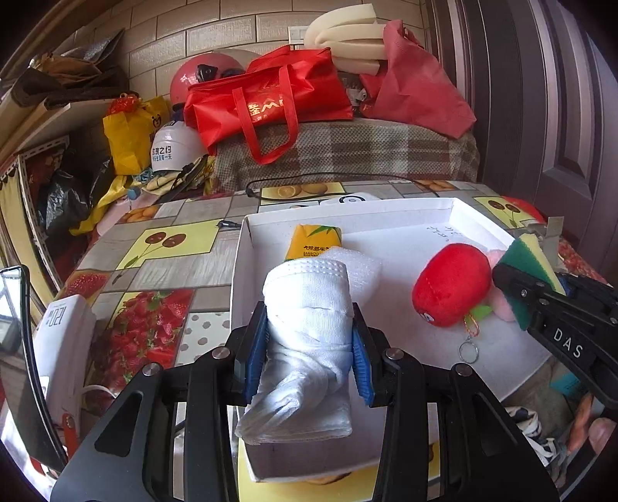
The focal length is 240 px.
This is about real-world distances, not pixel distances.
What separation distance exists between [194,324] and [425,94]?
2.126ft

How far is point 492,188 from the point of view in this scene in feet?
1.856

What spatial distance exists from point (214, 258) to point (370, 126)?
18.43 inches

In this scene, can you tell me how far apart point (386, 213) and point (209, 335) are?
0.801 ft

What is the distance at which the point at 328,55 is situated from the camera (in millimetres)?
425

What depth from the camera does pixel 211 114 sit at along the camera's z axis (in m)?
0.454

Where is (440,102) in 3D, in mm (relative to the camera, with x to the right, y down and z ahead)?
(332, -371, 431)

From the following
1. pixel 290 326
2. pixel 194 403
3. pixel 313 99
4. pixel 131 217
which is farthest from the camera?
pixel 313 99

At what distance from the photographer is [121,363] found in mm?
144

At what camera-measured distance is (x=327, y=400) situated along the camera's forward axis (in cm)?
8.7

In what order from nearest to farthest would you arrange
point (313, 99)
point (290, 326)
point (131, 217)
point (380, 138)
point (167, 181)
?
point (290, 326), point (131, 217), point (313, 99), point (380, 138), point (167, 181)

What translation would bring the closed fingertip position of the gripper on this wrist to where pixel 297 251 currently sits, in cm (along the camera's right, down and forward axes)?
(-0.7, -3.6, 8.4)

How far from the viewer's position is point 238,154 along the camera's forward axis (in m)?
0.529

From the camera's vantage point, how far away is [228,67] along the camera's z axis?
1.657ft

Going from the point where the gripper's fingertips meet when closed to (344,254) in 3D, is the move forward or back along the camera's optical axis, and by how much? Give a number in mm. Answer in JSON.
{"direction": "forward", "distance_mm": 55}

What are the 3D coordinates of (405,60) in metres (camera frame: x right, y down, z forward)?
(0.246, -0.474, 0.404)

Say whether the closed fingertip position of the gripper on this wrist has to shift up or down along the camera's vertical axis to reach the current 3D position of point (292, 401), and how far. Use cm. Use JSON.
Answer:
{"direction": "down", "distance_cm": 2.0}

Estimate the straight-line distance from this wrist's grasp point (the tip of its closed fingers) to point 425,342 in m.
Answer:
0.102

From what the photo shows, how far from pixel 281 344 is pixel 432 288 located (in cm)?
10.8

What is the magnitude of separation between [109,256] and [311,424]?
390mm

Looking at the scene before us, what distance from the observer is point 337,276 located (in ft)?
0.368

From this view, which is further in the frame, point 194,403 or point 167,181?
point 167,181

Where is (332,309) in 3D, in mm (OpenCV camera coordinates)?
(12, 25, 103)

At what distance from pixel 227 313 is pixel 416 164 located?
1.828ft

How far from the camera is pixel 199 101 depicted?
1.471 ft

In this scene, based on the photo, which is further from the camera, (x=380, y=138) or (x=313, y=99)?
(x=380, y=138)
